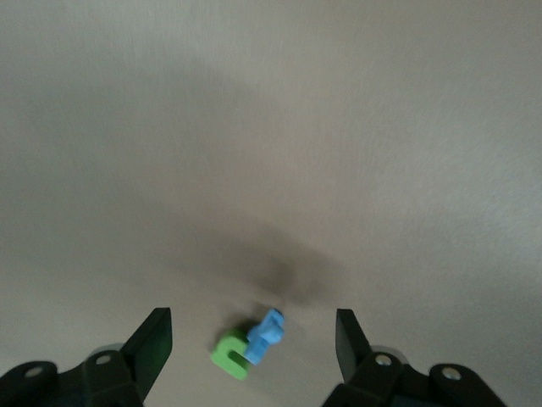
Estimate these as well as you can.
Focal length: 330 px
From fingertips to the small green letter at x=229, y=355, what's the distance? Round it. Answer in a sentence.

The separation between the fingertips and the small green letter at x=229, y=355 measures 4 centimetres.

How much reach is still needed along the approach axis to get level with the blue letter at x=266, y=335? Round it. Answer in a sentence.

Counting only the direction the gripper points, the blue letter at x=266, y=335 is ahead of the jaw tips by 1 centimetre.

